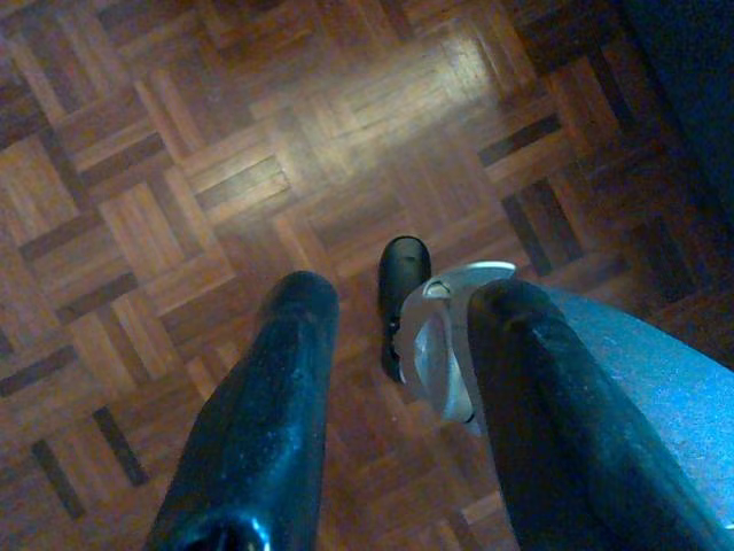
Operator: Please compute the straight-line distance between the parquet floor located at (173, 207) and pixel (506, 478).
Robot: 25.7 inches
Operator: Please compute the straight-line distance between pixel (268, 118) and pixel (562, 191).
Robot: 16.7 inches
Operator: Please compute the straight-line distance between pixel (227, 157) and pixel (568, 180).
Robot: 18.9 inches
Operator: Please compute the straight-line distance between pixel (445, 111) and pixel (101, 258).
Robot: 20.6 inches
Operator: Is the parquet floor located at (173, 207) or pixel (506, 478) the nearer one?
Robot: pixel (506, 478)
Operator: How far off is pixel (101, 258) from whoever took this picture?
Robot: 25.7 inches
